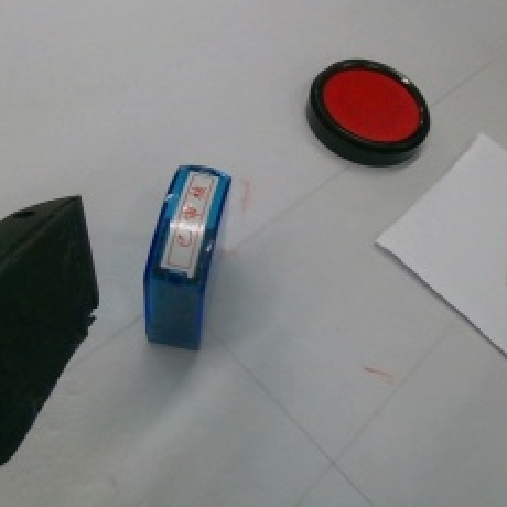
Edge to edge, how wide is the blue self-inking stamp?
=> 18 mm
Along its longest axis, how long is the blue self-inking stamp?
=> 67 mm
